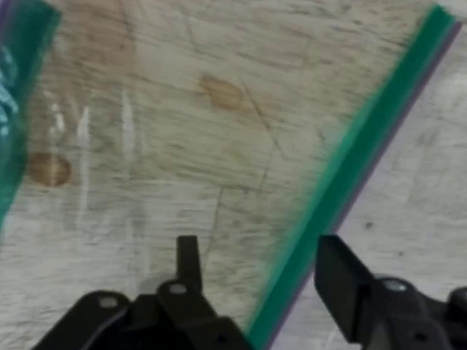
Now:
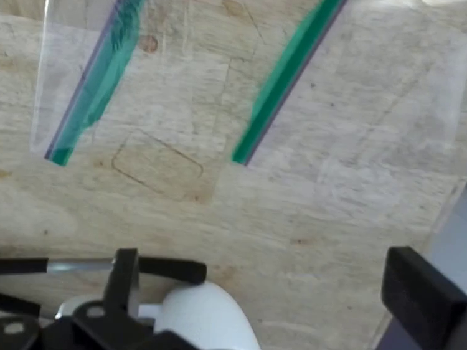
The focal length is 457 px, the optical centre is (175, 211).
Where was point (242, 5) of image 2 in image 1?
[241, 88]
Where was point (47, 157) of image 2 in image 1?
out of view
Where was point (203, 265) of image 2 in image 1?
out of view
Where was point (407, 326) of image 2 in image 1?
on the gripper
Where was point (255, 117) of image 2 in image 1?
[269, 287]
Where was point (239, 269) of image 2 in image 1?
out of view
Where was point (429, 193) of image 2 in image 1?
out of view
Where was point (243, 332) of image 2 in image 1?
out of view
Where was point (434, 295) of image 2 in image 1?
on the gripper
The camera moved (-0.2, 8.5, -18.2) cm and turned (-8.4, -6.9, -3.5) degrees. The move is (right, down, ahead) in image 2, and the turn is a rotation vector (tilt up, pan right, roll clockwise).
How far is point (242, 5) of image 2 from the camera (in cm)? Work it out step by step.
Same point in image 1: (241, 88)
Lens distortion: small
Corrected for the turn = (241, 88) rotated by (8.4, 6.9, 3.5) degrees = (314, 15)
Disparity in x = 314 - 242 = 72 px
Pixels from centre = 314 - 175 = 139 px
Depth = (focal length · move right - pixels from centre · move ahead) / disparity = (457 · (-0.2) - 139 · (-18.2)) / 72 = (-91.4 - (-2529.8)) / 72 = 2438.4 / 72 = 33.9 cm
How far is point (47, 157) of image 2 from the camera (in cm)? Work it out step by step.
Same point in image 1: out of view, so can't triangulate
Depth ≈ 37.8 cm
